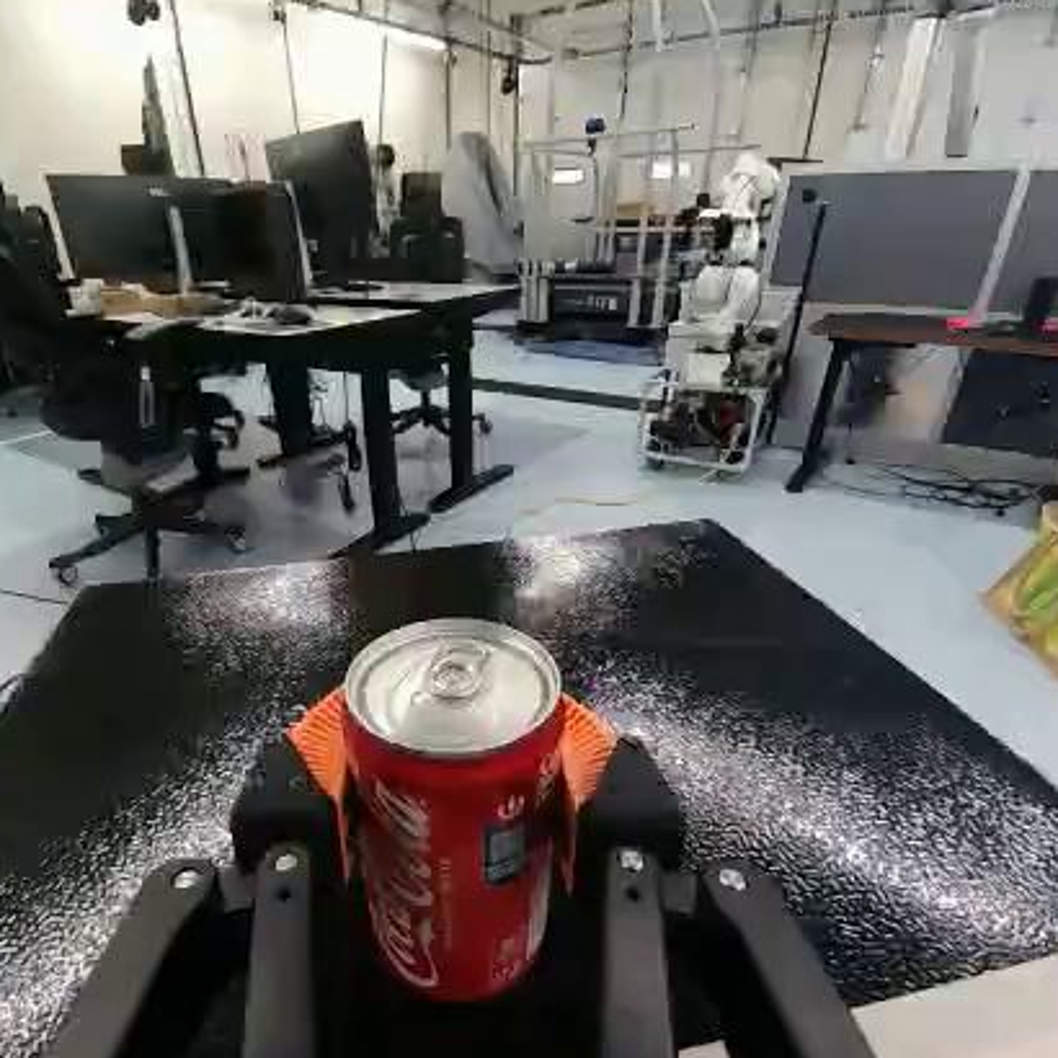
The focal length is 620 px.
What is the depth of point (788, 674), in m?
0.325
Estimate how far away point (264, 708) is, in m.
0.315
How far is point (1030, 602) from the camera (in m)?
1.685
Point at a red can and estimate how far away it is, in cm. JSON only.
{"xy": [450, 698], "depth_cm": 15.4}
